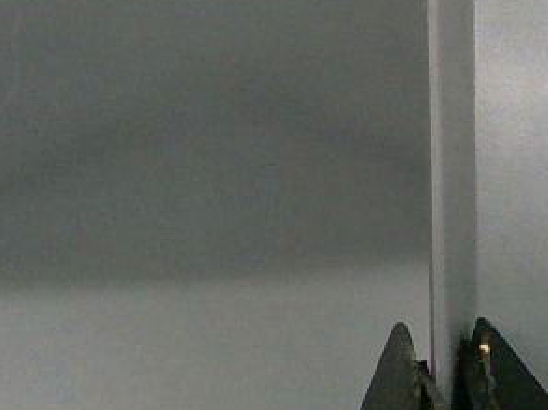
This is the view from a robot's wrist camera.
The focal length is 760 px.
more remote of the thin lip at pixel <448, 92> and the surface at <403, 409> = thin lip at pixel <448, 92>
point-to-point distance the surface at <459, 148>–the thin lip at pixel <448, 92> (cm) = 0.8
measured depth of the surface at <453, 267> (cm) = 10.5
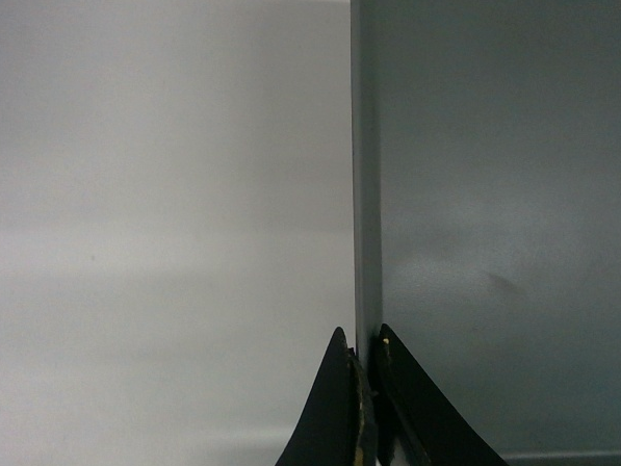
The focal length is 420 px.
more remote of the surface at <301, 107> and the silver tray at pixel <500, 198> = surface at <301, 107>
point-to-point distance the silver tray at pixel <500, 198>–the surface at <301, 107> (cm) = 14.7
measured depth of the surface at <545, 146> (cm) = 11.5
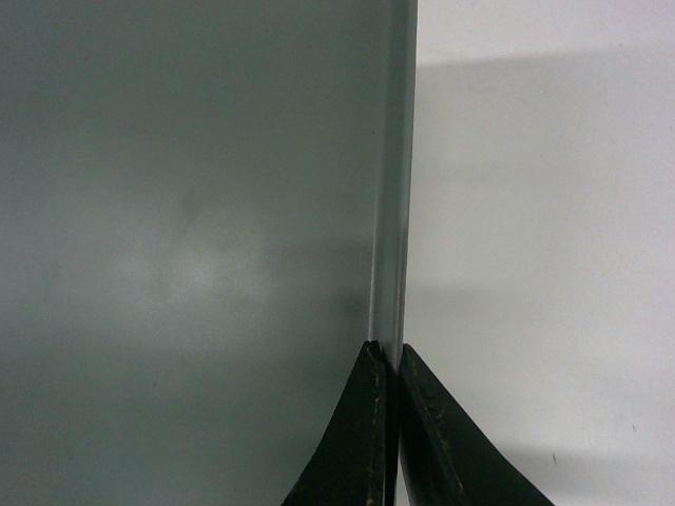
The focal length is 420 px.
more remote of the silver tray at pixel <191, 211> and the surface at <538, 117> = surface at <538, 117>
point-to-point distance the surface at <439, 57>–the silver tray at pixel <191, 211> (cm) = 22.6
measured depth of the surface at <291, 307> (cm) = 11.3
